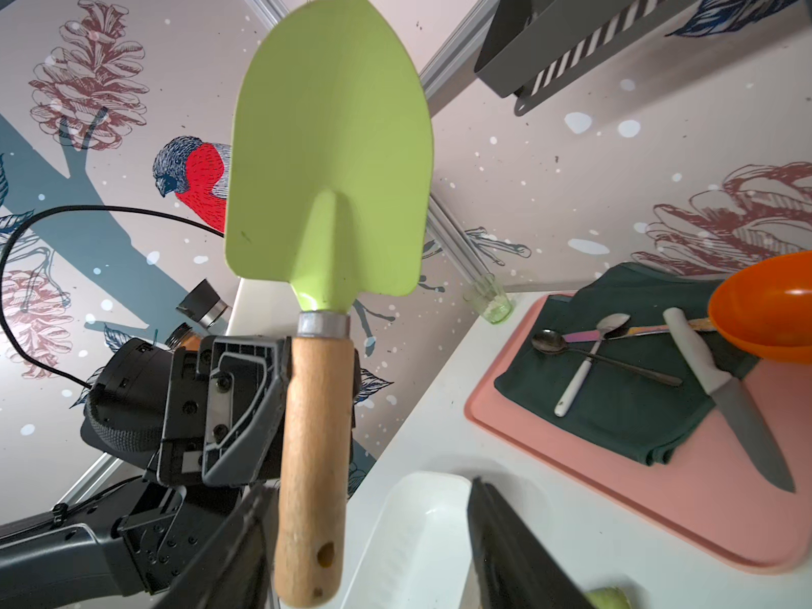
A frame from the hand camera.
In the tool frame, the up-or-down offset from the tool line to the green shovel is 7 cm up.
To be in line with the pink tray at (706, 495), the fingertips should slide 29 cm to the right.
Only counting the approach direction, the green shovel is forward of the fingertip plane by 6 cm.
